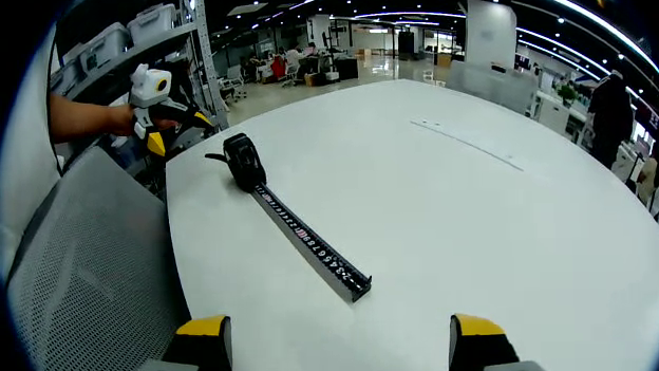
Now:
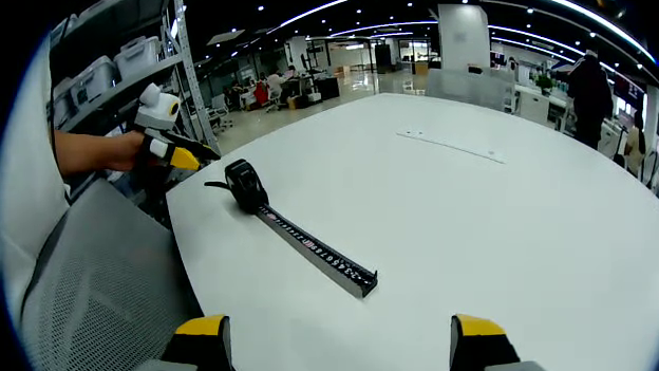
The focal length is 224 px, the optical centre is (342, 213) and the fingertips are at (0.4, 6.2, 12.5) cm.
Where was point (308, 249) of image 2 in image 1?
[300, 240]
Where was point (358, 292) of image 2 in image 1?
[348, 296]
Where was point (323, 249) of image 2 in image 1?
[316, 242]
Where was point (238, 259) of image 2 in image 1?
[227, 241]
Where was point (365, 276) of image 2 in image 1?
[358, 279]
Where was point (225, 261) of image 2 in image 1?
[214, 242]
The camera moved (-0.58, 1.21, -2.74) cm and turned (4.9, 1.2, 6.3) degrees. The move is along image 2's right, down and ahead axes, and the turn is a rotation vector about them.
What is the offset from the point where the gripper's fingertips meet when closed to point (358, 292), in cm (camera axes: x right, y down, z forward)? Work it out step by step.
Same point in image 1: (348, 296)
Lens distortion: small
Corrected for the turn = (348, 296) rotated by (-4.9, -1.2, -6.3) degrees = (354, 317)
Disparity in y = 317 - 292 = 25 px
Pixels from centre = 317 - 213 = 104 px
Depth = (focal length × move down - pixels from centre × move ahead) / disparity = (224 × 1.21 - 104 × (-2.74)) / 25 = (271.04 - (-284.96)) / 25 = 556 / 25 = 22.2 cm
Right of the camera ≈ 1.7 cm
Down from the camera ≈ 8.2 cm
From the fingertips = (right, down, depth) - fingertips = (1.7, 8.2, 22.2) - (0.4, 6.2, 12.5) = (1.3, 2.0, 9.7) cm
Would the fingertips close on that exact spot? no
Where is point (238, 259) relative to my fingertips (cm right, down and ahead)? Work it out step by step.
Same point in image 1: (227, 241)
Lens distortion: small
Corrected for the turn = (227, 241) rotated by (-4.9, -1.2, -6.3) degrees = (224, 274)
Disparity in y = 274 - 259 = 15 px
Pixels from centre = 274 - 213 = 61 px
Depth = (focal length × move down - pixels from centre × move ahead) / disparity = (224 × 1.21 - 61 × (-2.74)) / 15 = (271.04 - (-167.14)) / 15 = 438.18 / 15 = 29.2 cm
Right of the camera ≈ -14.9 cm
Down from the camera ≈ 6.6 cm
From the fingertips = (right, down, depth) - fingertips = (-14.9, 6.6, 29.2) - (0.4, 6.2, 12.5) = (-15.3, 0.4, 16.7) cm
Would the fingertips close on that exact spot? no
